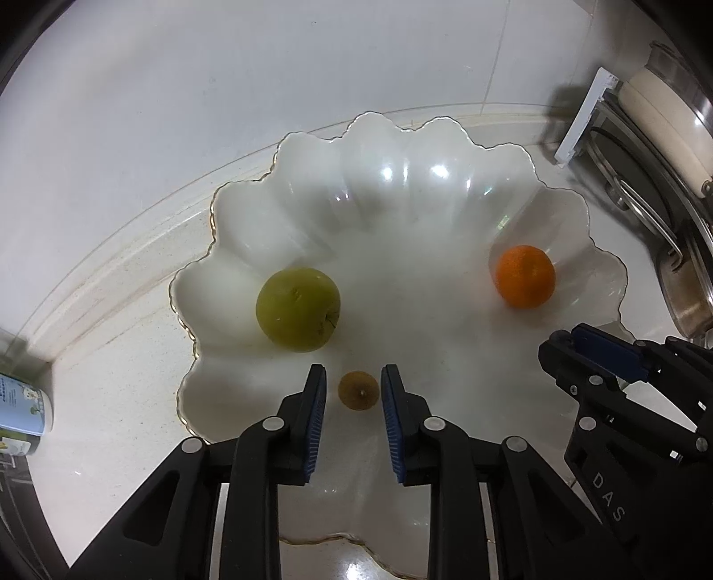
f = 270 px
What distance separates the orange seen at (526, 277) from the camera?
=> About 6.0 inches.
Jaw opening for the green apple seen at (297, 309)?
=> About 1.8 inches.
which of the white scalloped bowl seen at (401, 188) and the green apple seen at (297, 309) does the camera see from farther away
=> The white scalloped bowl lies farther out.
